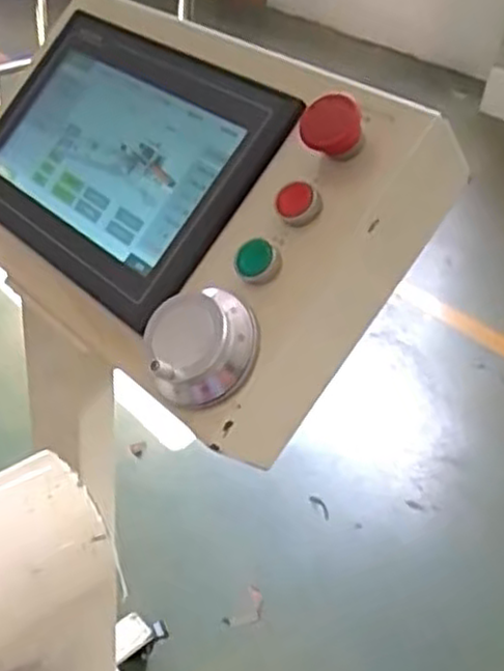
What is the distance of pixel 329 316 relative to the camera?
0.47m

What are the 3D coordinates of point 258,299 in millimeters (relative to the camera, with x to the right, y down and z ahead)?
(4, -22, 466)

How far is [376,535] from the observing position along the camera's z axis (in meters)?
1.52

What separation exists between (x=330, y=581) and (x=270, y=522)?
0.16m

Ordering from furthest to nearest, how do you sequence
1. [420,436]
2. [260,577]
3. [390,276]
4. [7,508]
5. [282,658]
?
1. [420,436]
2. [260,577]
3. [282,658]
4. [390,276]
5. [7,508]

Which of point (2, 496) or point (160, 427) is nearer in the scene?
point (2, 496)

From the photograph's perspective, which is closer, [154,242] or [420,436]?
[154,242]

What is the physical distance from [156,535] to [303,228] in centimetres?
124.6

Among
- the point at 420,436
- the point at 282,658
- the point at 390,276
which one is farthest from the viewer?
the point at 420,436

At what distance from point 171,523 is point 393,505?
0.45m

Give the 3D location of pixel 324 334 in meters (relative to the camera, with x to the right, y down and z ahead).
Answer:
(0.044, -0.001, 0.479)

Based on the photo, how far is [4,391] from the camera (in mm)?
1822

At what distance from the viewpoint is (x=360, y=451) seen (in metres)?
1.86

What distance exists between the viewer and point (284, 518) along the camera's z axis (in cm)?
156.5

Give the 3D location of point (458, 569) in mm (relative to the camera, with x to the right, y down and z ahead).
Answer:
(371, 422, 1448)

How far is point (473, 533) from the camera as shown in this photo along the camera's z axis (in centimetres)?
151.6

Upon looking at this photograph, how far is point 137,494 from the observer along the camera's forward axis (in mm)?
1608

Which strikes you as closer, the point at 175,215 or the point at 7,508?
the point at 7,508

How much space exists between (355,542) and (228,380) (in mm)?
1153

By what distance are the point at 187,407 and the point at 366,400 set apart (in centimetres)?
149.0

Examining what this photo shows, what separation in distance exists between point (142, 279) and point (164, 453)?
1153 mm

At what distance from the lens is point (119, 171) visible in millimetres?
534

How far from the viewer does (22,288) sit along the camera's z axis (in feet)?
1.81
